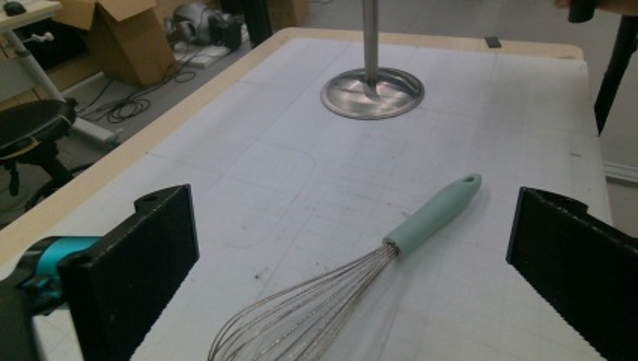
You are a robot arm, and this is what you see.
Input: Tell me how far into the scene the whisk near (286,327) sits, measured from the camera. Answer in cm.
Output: 24.8 centimetres
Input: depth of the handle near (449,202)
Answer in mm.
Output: 290 millimetres
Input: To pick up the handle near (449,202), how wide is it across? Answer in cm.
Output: 2.2 centimetres
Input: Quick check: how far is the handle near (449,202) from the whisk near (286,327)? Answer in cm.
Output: 17.3 centimetres
